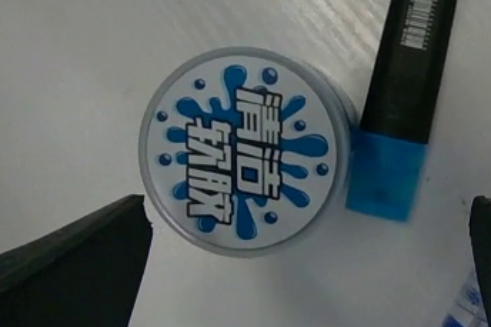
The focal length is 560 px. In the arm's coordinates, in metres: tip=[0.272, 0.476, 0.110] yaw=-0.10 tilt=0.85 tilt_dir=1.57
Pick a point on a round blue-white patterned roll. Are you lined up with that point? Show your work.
Round blue-white patterned roll: pixel (246, 136)
Spot straight below the gripper: (315, 202)
Offset right in the picture ≈ -0.021 m
Offset up in the picture ≈ 0.019 m
Picture right, in the arm's axes = (cos(yaw), sin(yaw)) = (cos(-0.10), sin(-0.10)) = (0.995, -0.100)
Picture up, in the arm's axes = (-sin(yaw), cos(yaw)) = (0.100, 0.995)
Move = offset right × picture right + offset up × picture up = -0.021 × (0.995, -0.100) + 0.019 × (0.100, 0.995) = (-0.019, 0.021) m
New position = tip + move = (0.272, 0.476) + (-0.019, 0.021) = (0.253, 0.497) m
Length of the move = √((-0.019)² + 0.021²) = 0.028 m
Lined up (within 0.02 m)? 0.028 ≥ 0.02, so no
